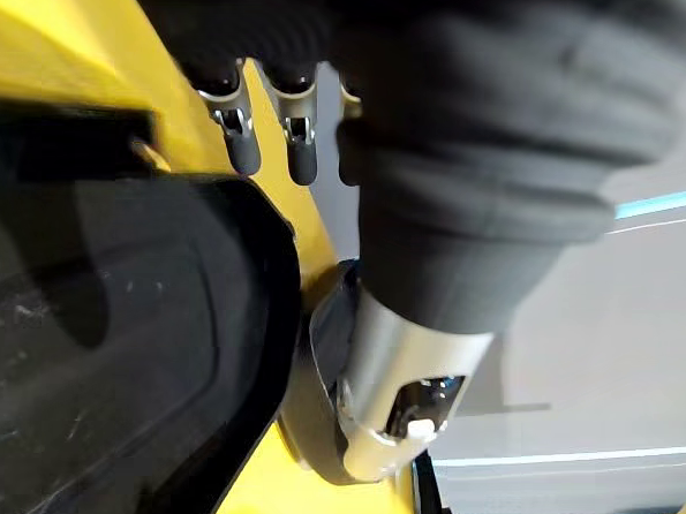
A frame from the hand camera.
Which is farther from the spot the photo was taken from, the point at (542, 148) or the housing @ (107, 358)? Answer in a sentence. I'd go with the housing @ (107, 358).
Which is farther from the spot the photo was taken from, the point at (377, 378) or the point at (83, 300)? Answer in a sentence. I'd go with the point at (83, 300).
Which is farther from the spot the photo was taken from, the point at (575, 223) or the point at (60, 234)? Answer in a sentence. I'd go with the point at (60, 234).
how far away is the point at (624, 59) from the camera in this shot
Tell me briefly. Maybe 55 mm.
What's the depth to the point at (622, 135)? Tell me briefly. About 64 mm.
What's the spatial distance between the point at (60, 234) and the point at (377, 378)? Tell me briefly. Roughly 151 mm in a straight line.
how far the housing @ (107, 358) from the point at (83, 300)
Answer in a sentence. My estimate is 30 mm.
Next, the distance between the point at (575, 223) and the point at (624, 59). Answer in a sentence. I get 31 mm.
